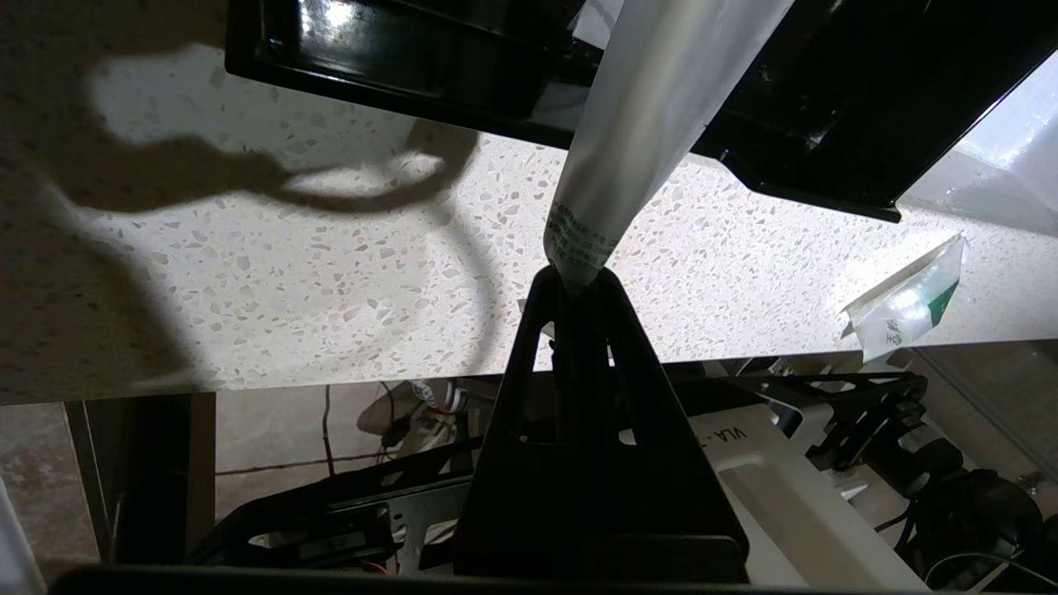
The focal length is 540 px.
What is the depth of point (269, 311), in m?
0.185
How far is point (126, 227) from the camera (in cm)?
14.6
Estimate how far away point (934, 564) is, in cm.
59.0
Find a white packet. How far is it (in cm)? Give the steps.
Position in the image: (898, 311)
Edge pixels: (896, 273), (931, 327)
Apparent span = √((931 - 896)² + (327 - 273)²) = 64 px
True span ≈ 4.4 cm
Depth = focal length × true span / apparent span = 540 × 4.4 / 64 = 37.1 cm
